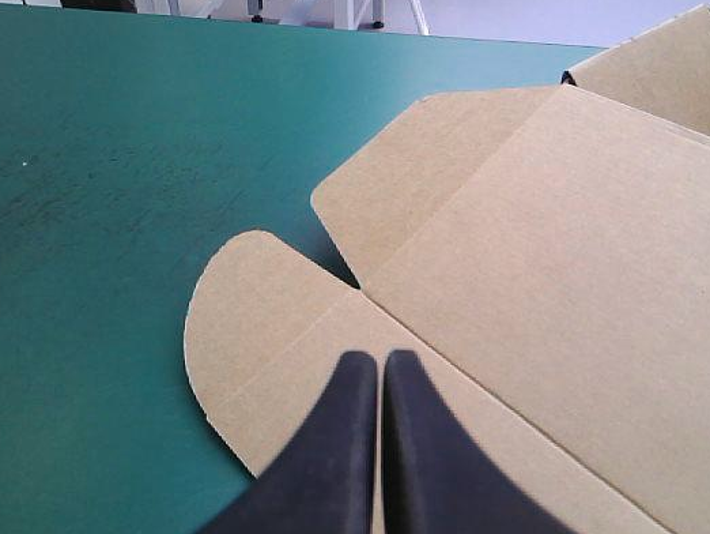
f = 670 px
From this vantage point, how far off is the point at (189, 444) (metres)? 0.330 meters.
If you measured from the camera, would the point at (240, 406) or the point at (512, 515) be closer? The point at (512, 515).
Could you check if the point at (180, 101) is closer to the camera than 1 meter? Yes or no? Yes.
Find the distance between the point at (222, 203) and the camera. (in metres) 0.483 meters.
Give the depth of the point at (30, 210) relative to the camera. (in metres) 0.476 meters.
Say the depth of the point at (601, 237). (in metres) 0.341 meters.
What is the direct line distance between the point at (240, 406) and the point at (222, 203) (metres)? 0.189 meters.
